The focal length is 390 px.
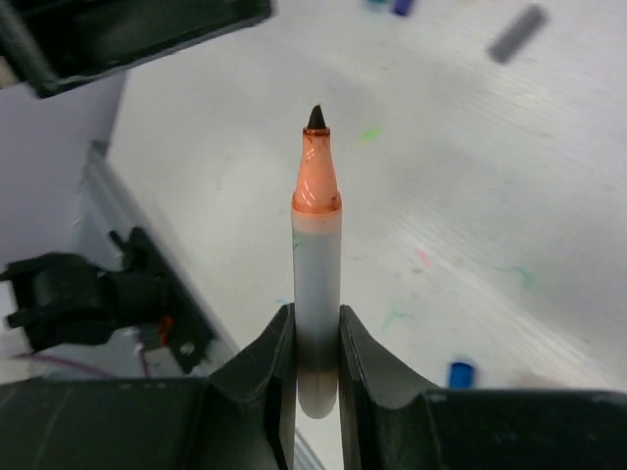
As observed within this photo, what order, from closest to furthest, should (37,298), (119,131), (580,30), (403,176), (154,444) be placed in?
(154,444) → (580,30) → (403,176) → (37,298) → (119,131)

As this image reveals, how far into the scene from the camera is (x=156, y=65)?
18.80 inches

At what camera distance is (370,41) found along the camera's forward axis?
279 mm

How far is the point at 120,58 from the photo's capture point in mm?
141

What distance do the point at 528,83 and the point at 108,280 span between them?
40.9 cm

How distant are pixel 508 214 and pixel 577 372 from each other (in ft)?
0.304

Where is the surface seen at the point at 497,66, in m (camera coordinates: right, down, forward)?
(0.104, -0.103, 0.225)

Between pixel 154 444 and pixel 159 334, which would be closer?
pixel 154 444

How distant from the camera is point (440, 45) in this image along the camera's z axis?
0.807 feet

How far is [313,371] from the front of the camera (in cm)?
12.4

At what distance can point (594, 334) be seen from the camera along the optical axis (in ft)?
0.655

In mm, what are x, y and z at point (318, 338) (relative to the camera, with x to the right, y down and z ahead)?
(-1, 30, 119)

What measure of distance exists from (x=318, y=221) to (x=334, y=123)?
0.719 feet

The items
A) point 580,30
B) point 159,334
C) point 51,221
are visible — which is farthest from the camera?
point 51,221

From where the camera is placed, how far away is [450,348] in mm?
249

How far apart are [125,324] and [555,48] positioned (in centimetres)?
44.0

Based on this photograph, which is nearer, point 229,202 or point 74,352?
point 229,202

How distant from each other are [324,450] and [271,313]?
0.124 meters

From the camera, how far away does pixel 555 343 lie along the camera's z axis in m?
0.211

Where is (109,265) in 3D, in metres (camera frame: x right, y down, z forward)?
(-0.320, 0.037, 0.577)

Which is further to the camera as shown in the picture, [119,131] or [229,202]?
[119,131]

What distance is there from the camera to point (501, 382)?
22.9 cm

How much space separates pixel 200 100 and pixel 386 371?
406mm
